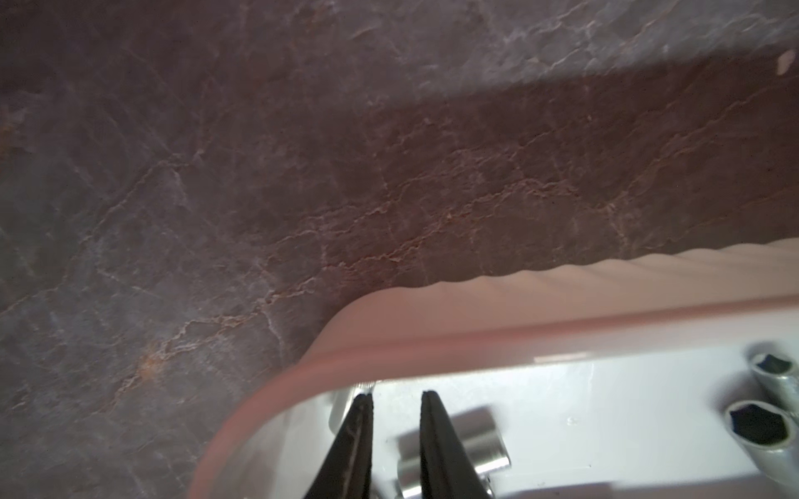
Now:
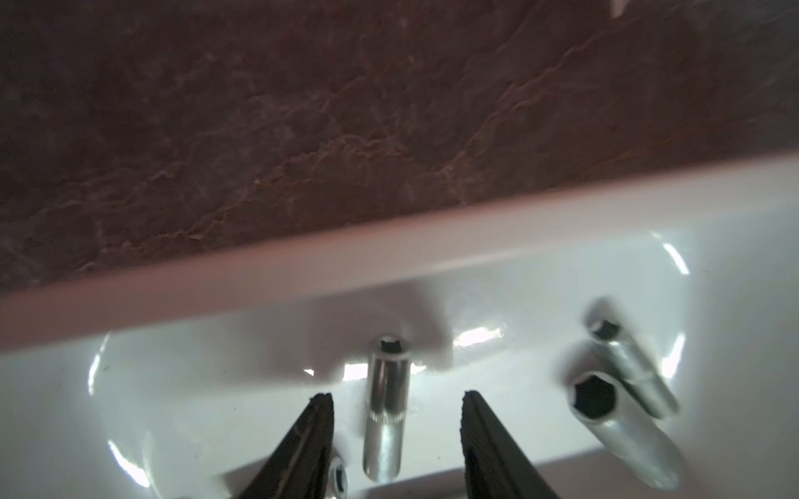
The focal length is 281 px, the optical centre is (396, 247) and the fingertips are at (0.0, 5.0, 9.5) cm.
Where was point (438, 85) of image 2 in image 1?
[610, 138]
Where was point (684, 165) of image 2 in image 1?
out of view
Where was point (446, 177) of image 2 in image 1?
[608, 213]
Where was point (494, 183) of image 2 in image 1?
[650, 218]
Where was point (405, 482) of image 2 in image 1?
[557, 486]
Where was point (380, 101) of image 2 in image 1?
[559, 151]
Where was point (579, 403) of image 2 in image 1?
[737, 429]
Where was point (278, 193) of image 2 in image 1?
[465, 225]
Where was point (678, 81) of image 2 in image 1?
out of view
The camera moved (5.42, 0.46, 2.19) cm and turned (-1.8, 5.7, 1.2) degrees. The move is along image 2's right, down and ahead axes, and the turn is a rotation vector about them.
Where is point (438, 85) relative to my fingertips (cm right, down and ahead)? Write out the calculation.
Same point in image 1: (610, 138)
Lens distortion: small
With the camera's turn undone = (610, 138) rotated by (1.8, -5.7, -1.2) degrees = (569, 131)
Disparity in x = 569 - 438 = 131 px
Pixels from centre = 569 - 396 = 173 px
Depth = (focal length × move right - pixels from centre × move ahead) / disparity = (281 × 5.42 - 173 × 2.19) / 131 = (1523.02 - 378.87) / 131 = 1144.15 / 131 = 8.7 cm
Right of the camera ≈ 1.3 cm
Down from the camera ≈ -4.7 cm
Offset = (right, down, depth) - fingertips = (1.3, -4.7, 8.7) - (0.0, 5.0, 9.5) = (1.3, -9.7, -0.8) cm
Between the fingers? no
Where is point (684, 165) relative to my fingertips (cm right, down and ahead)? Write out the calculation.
Same point in image 1: out of view, so can't triangulate
Estimated depth ≈ 9.8 cm
Right of the camera ≈ 10.1 cm
Down from the camera ≈ -2.7 cm
Offset = (right, down, depth) - fingertips = (10.1, -2.7, 9.8) - (0.0, 5.0, 9.5) = (10.1, -7.7, 0.3) cm
Between the fingers? no
